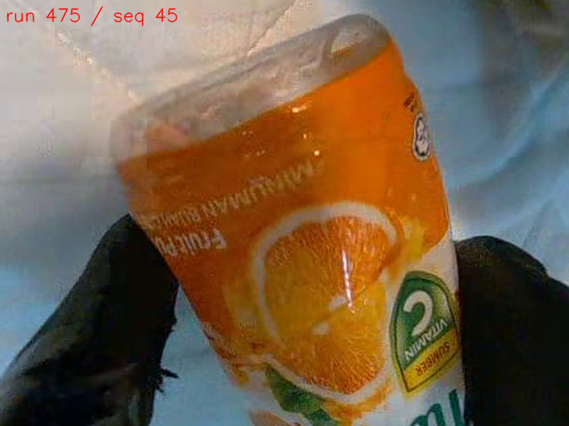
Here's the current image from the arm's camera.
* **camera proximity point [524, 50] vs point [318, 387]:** point [318, 387]
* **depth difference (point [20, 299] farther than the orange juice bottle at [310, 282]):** 2.5 centimeters
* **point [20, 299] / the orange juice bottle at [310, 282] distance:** 6.3 centimeters
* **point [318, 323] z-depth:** 7.0 centimeters
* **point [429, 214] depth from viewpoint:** 7.4 centimeters
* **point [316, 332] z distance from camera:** 7.0 centimeters
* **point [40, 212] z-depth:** 9.0 centimeters
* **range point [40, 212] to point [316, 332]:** 5.9 centimeters
